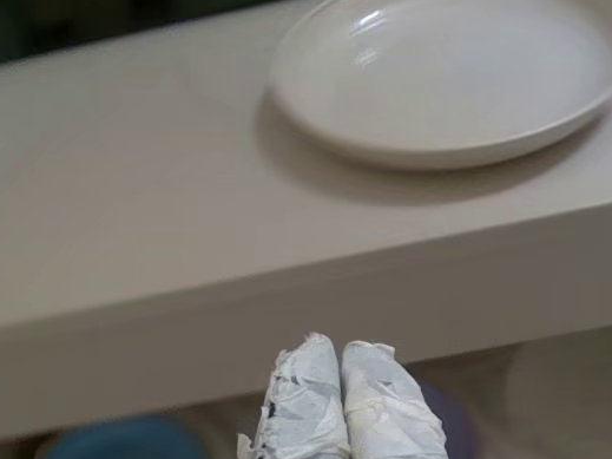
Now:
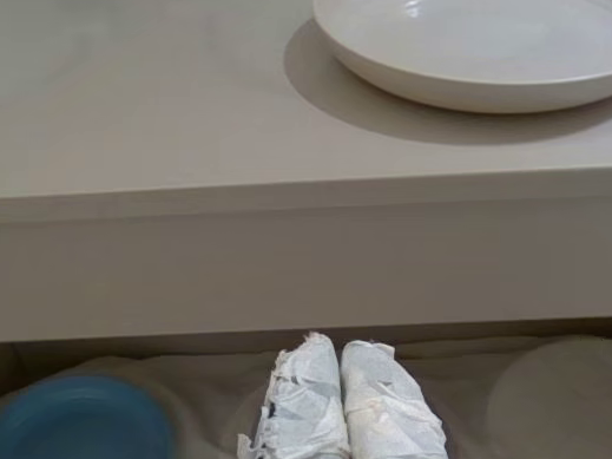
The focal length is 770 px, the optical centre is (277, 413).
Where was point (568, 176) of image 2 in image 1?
[540, 224]
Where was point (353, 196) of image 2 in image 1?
[338, 273]
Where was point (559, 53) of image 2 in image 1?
[520, 84]
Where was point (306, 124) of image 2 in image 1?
[285, 202]
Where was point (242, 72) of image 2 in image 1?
[218, 151]
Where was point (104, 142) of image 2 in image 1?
[100, 249]
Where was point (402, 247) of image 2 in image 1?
[392, 306]
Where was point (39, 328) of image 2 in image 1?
[67, 419]
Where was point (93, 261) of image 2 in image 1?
[107, 360]
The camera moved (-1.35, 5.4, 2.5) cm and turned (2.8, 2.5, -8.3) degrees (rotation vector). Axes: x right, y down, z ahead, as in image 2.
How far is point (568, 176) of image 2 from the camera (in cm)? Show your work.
In image 1: (540, 224)
Lens distortion: small
Without the rotation = (540, 224) rotated by (-2.8, -2.5, 8.3) degrees = (522, 302)
Shift in y = 302 - 176 = 126 px
Pixels from centre = 302 - 413 = -111 px
Depth = (focal length × move down - pixels from centre × move ahead) / shift = (770 × 5.4 - (-111) × 2.5) / 126 = (4158 - (-277.5)) / 126 = 4435.5 / 126 = 35.2 cm
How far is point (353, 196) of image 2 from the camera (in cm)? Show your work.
In image 1: (338, 273)
Lens distortion: small
Without the rotation = (338, 273) rotated by (-2.8, -2.5, 8.3) degrees = (321, 320)
Shift in y = 320 - 196 = 124 px
Pixels from centre = 320 - 413 = -93 px
Depth = (focal length × move down - pixels from centre × move ahead) / shift = (770 × 5.4 - (-93) × 2.5) / 124 = (4158 - (-232.5)) / 124 = 4390.5 / 124 = 35.4 cm
